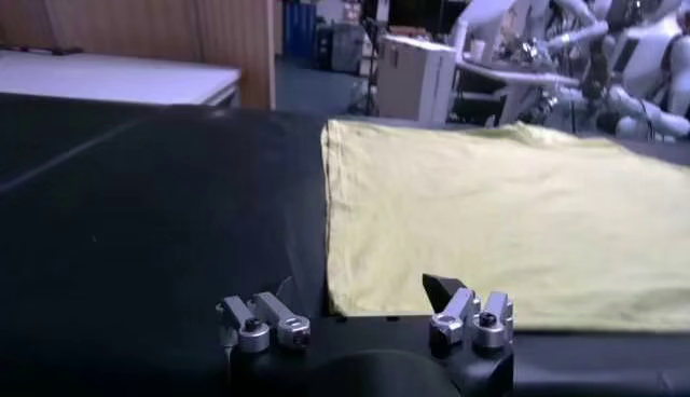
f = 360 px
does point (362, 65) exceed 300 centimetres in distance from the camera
yep
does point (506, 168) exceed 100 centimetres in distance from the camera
nope
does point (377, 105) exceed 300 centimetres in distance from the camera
nope
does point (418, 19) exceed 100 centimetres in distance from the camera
yep
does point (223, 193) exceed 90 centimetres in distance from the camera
nope
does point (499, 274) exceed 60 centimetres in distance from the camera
nope
